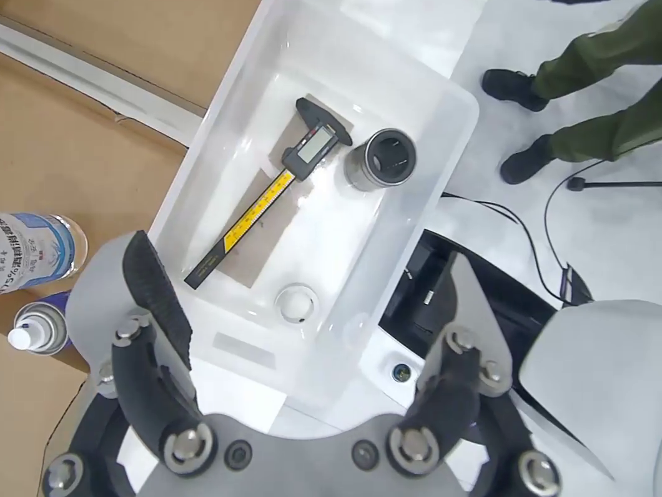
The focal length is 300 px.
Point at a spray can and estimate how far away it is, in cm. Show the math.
Location: (37, 331)
Endpoints: (38, 300), (38, 354)
Size in the image = 354 - 300 = 54 px
Actual size ≈ 4.1 cm
Depth = focal length × actual size / size in the image = 300 × 4.1 / 54 = 22.8 cm
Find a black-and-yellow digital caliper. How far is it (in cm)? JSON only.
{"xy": [326, 132], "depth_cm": 31.2}
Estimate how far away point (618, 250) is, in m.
1.21
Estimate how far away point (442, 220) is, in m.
0.77
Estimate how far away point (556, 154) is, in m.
1.02
